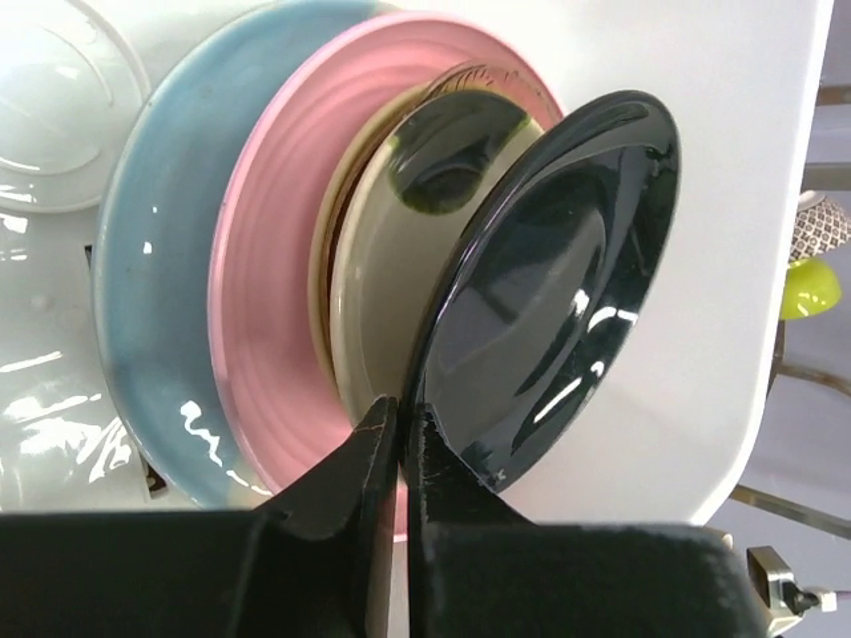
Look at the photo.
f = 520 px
Q1. sideways move needed to align with the glossy dish at (423, 185), in m? Reply in plain English.
A1. The lateral offset of the glossy dish at (423, 185) from the gripper fingertips is 0.005m right.

Q2. Quick check: fingertips to the black plate at (545, 282), along the approach axis, how far, in m? Reply in plain English.
A2. The approach-axis offset between the TCP and the black plate at (545, 282) is 0.059m.

Q3. So is the black plate at (545, 282) left of the fingers, or right of them? Reply in plain English.
A3. In the photo, the black plate at (545, 282) is found to the right of the gripper.

Q4. If we only count the gripper's forward direction, how far is the glossy dish at (423, 185) from the fingertips, in m? Reply in plain English.
A4. Depth-wise, along the approach, the glossy dish at (423, 185) lies in front of the fingers by 0.069m.

